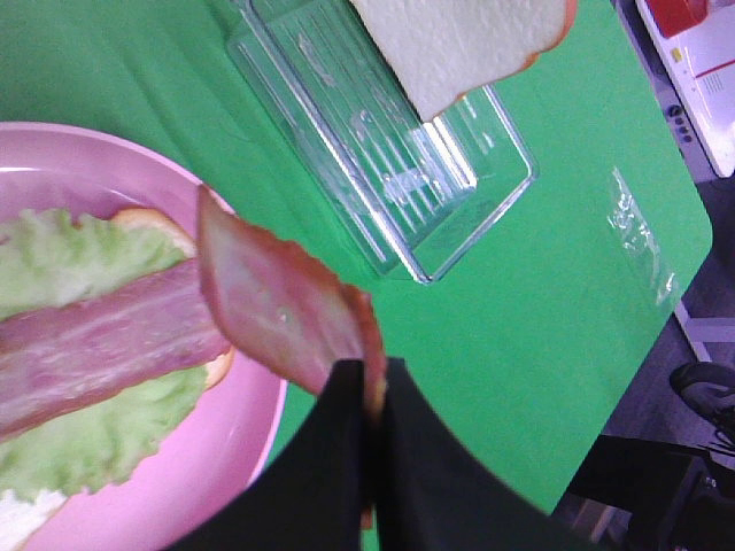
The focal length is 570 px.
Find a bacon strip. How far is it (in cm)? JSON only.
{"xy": [70, 356], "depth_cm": 23.3}
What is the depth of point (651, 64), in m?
1.578
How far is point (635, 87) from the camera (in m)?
0.553
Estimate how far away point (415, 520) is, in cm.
6.4
